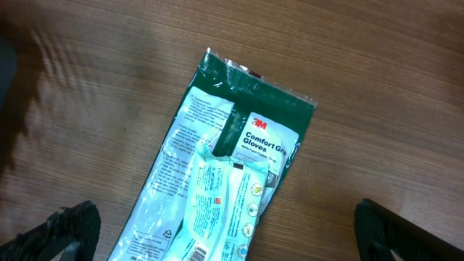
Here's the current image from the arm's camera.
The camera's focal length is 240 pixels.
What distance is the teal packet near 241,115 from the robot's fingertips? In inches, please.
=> About 7.0 inches
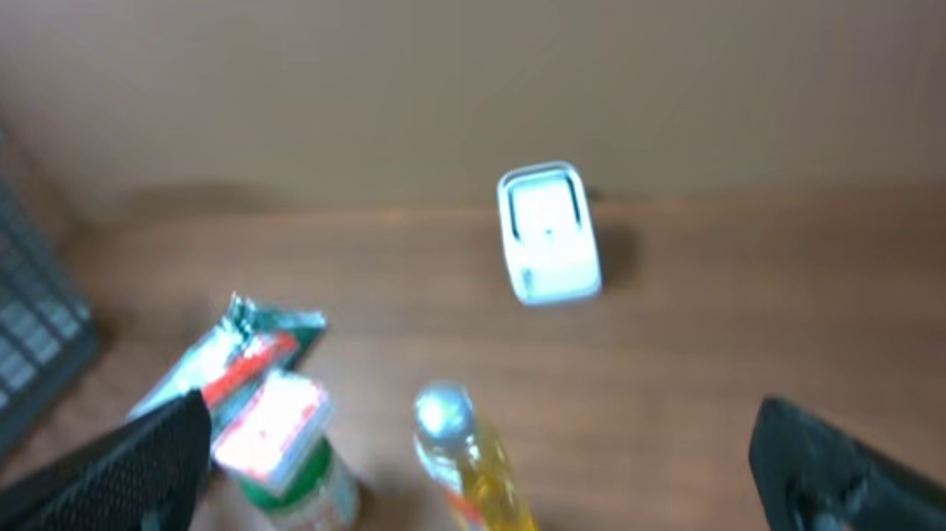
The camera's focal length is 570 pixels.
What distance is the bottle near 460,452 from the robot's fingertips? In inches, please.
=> About 9.3 inches
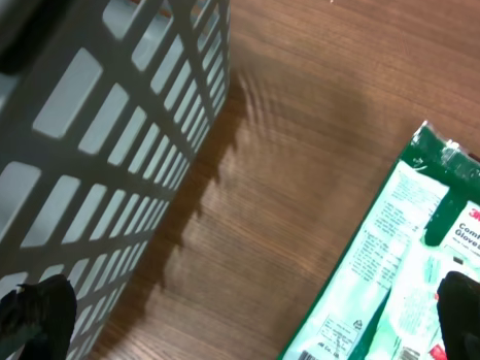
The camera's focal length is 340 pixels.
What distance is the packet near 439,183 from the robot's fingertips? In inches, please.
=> About 11.1 inches
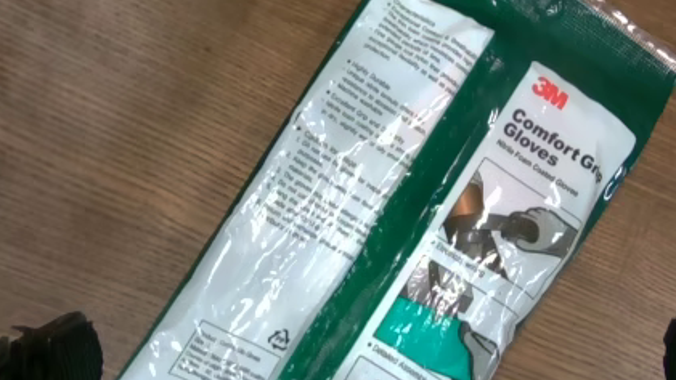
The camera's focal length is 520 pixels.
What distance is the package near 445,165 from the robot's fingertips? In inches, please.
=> About 5.1 inches
